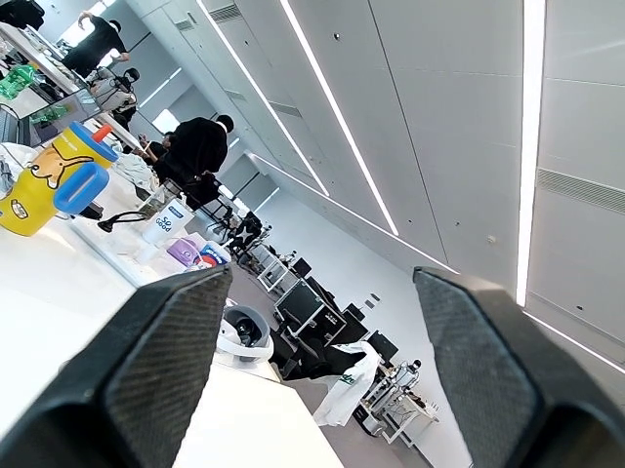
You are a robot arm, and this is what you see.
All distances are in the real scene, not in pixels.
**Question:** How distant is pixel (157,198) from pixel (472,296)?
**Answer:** approx 1.259 m

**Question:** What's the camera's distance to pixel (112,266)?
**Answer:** Maybe 0.665 m.

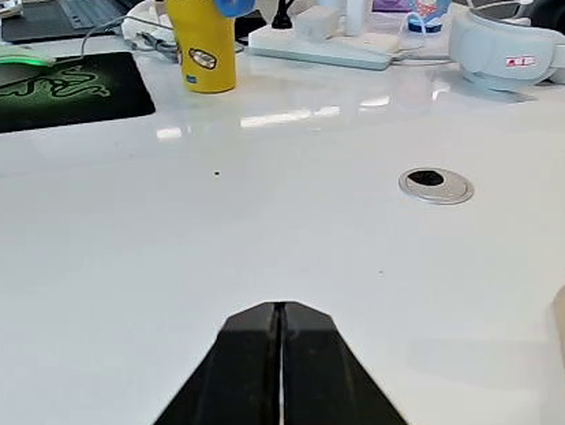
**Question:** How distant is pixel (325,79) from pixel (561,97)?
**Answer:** approx 0.287 m

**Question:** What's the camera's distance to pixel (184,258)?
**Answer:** Maybe 0.270 m.

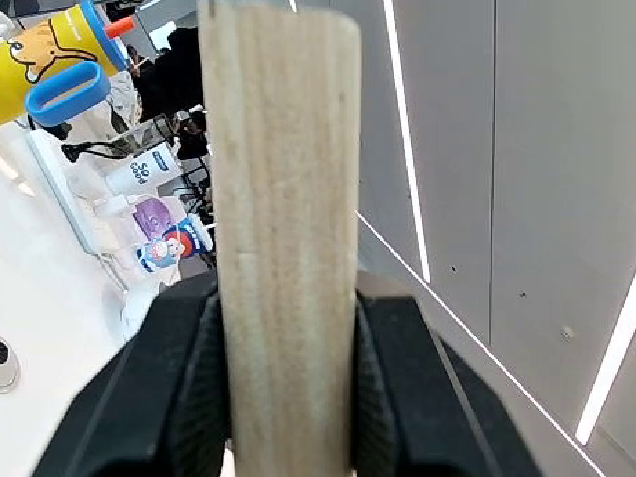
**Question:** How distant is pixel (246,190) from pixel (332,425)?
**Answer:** approx 0.044 m

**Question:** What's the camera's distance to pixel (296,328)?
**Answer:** Maybe 0.070 m.

